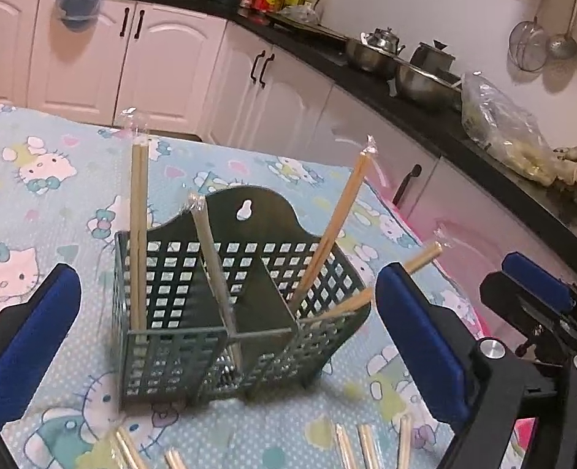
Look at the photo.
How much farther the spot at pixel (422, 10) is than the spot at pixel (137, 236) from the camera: 1000 millimetres.
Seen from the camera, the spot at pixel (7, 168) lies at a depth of 380 millimetres.
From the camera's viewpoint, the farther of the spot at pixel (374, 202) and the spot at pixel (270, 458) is the spot at pixel (374, 202).
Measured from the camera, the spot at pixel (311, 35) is 1152 millimetres away.
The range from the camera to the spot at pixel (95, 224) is 382 millimetres.
